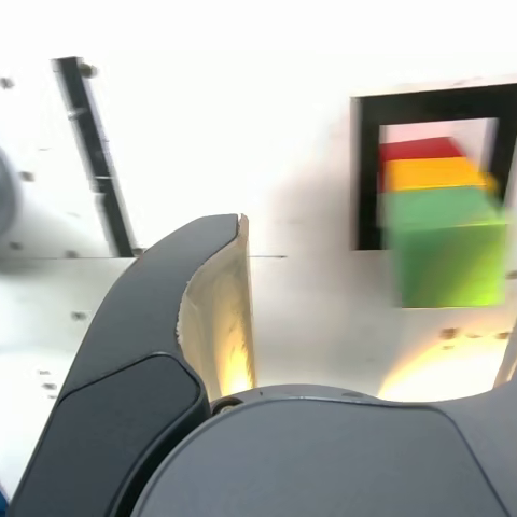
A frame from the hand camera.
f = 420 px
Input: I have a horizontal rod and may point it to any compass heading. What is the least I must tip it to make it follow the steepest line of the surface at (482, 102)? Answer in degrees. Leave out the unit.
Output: 1
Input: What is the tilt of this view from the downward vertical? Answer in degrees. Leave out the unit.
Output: 31
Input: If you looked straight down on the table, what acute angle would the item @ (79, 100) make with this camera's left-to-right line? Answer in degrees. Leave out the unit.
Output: 83
